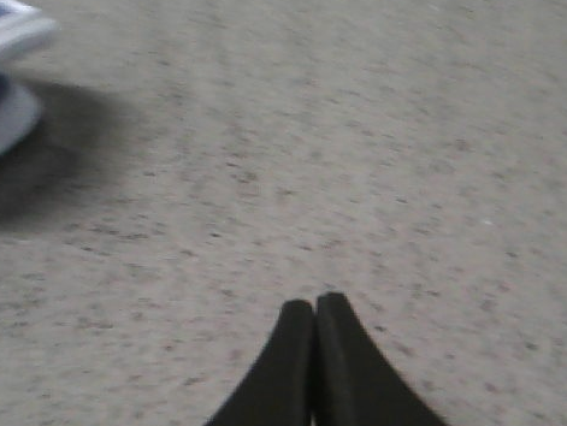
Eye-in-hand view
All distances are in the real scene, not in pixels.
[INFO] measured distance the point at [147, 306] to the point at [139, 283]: 1.2cm
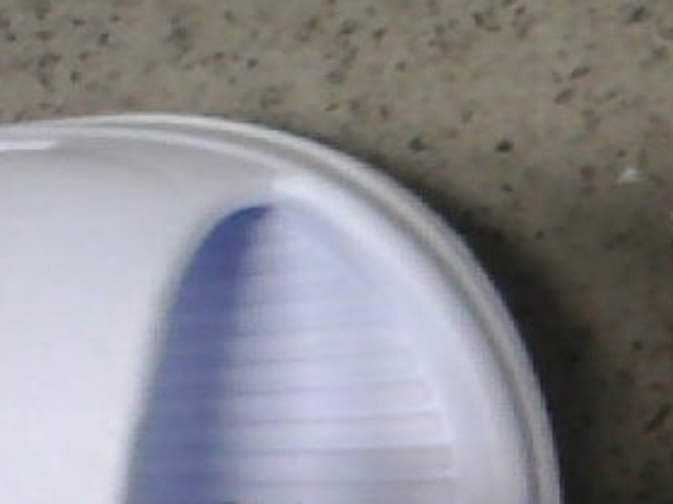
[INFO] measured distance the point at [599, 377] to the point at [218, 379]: 5.4cm
